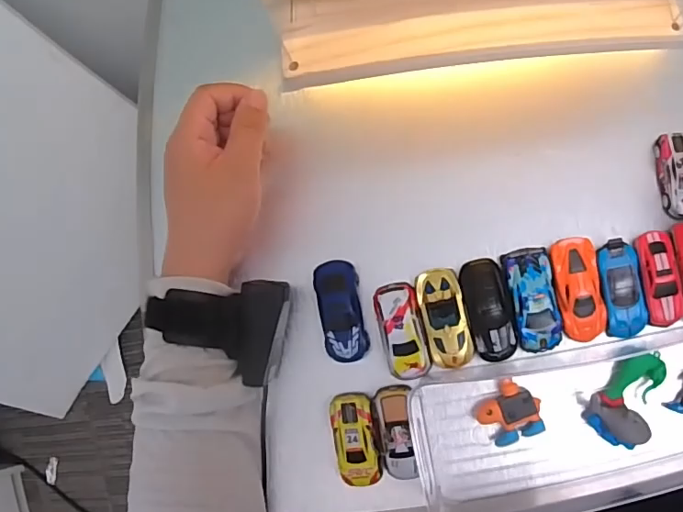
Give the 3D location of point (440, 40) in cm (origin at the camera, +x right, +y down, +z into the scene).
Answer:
(6.9, -16.4, 40.2)

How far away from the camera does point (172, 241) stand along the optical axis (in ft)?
1.224

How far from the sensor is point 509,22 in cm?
39.2

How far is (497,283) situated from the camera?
1.202ft

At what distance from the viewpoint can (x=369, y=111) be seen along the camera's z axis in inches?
16.46

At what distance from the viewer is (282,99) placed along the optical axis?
43.1cm

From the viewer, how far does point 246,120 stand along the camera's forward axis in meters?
0.366

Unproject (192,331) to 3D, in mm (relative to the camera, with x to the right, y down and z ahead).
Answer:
(-100, 49, 362)

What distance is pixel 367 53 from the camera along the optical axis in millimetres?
412

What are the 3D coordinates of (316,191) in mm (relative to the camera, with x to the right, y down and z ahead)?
(-19, -48, 421)

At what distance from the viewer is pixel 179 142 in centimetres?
36.5

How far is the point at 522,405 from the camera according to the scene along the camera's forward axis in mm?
353
